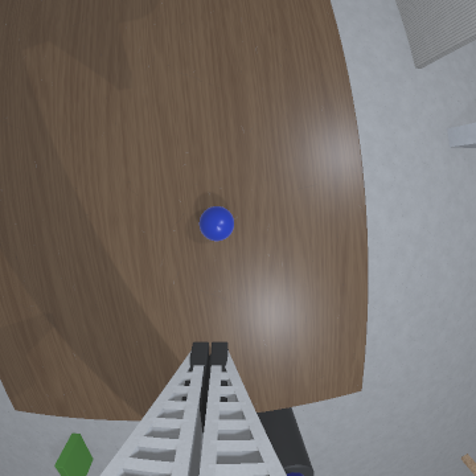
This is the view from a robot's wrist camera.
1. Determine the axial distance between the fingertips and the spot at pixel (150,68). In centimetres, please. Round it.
27
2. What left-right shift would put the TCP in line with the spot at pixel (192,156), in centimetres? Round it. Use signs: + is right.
-4
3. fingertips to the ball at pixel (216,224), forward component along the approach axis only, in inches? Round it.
9
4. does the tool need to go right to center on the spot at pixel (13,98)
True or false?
False.
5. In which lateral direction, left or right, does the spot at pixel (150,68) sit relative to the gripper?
left
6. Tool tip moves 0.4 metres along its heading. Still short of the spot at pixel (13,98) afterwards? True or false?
False.
